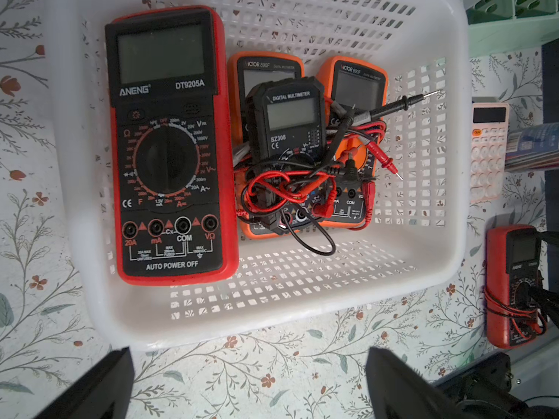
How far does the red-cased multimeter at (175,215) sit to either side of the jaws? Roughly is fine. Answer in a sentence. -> In the left-right direction, the red-cased multimeter at (175,215) is displaced from the claw by 0.05 m left.
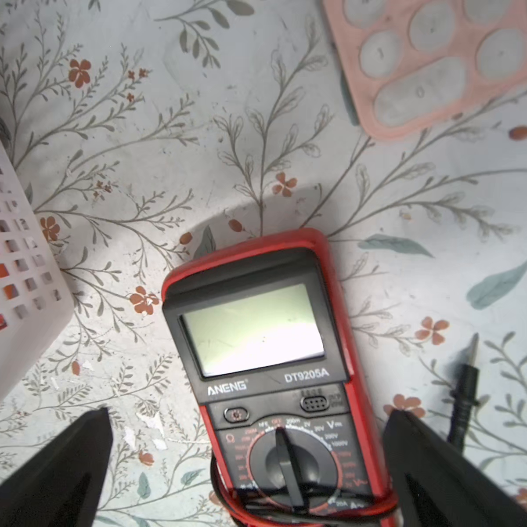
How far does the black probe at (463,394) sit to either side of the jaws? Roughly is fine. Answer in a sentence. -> In the left-right direction, the black probe at (463,394) is displaced from the claw by 0.11 m right.
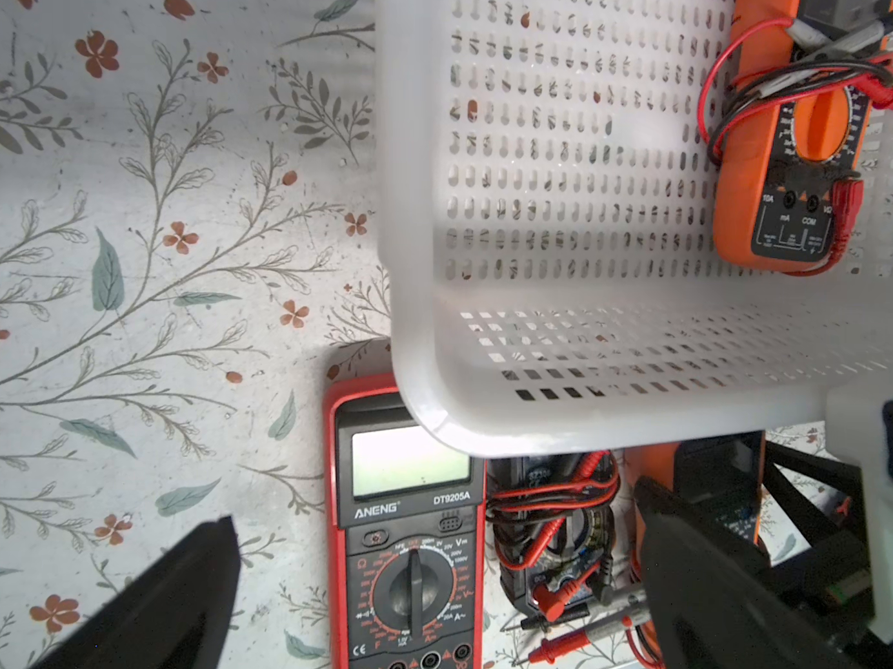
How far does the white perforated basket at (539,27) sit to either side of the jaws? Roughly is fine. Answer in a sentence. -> In the left-right direction, the white perforated basket at (539,27) is displaced from the claw by 0.06 m right.
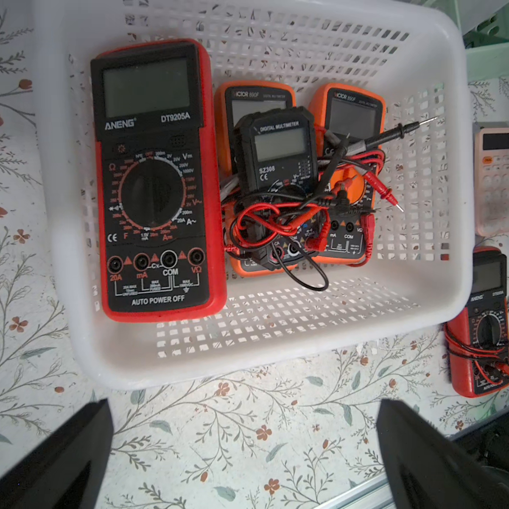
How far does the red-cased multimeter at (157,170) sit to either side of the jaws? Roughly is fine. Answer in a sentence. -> In the left-right direction, the red-cased multimeter at (157,170) is displaced from the claw by 0.06 m left.
